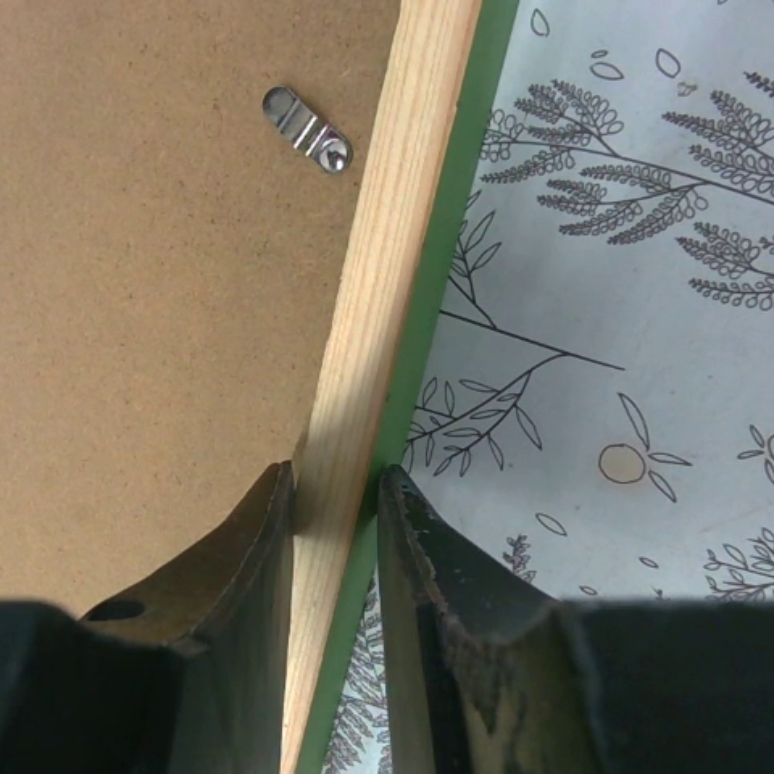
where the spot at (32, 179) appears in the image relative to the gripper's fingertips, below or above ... Above.
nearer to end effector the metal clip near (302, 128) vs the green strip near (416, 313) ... The green strip.
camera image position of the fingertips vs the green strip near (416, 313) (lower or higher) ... Lower.
